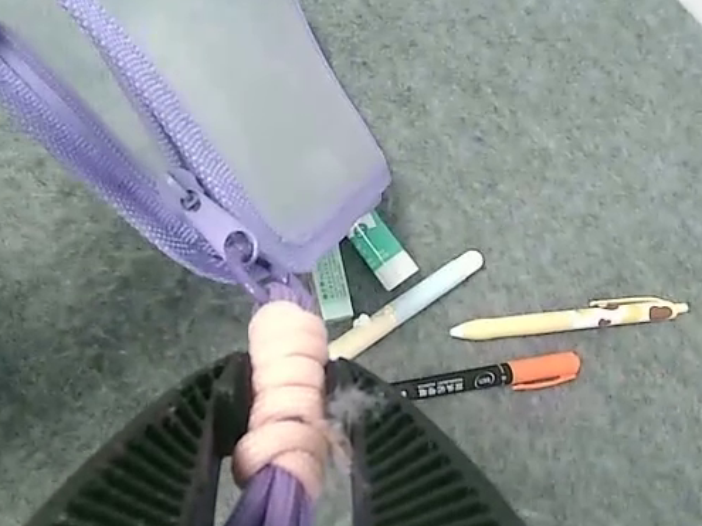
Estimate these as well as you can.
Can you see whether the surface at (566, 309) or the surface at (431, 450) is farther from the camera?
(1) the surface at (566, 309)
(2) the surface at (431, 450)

(1) the surface at (566, 309)

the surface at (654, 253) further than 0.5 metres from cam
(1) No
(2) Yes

(1) No

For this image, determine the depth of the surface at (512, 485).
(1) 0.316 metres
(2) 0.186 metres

(1) 0.316 metres

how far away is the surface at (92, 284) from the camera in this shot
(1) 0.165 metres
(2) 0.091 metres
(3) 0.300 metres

(3) 0.300 metres

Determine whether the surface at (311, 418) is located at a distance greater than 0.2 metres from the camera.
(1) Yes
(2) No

(2) No

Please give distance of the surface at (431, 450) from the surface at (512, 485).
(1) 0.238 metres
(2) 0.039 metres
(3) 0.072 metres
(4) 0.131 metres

(1) 0.238 metres

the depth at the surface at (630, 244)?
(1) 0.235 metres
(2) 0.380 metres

(2) 0.380 metres

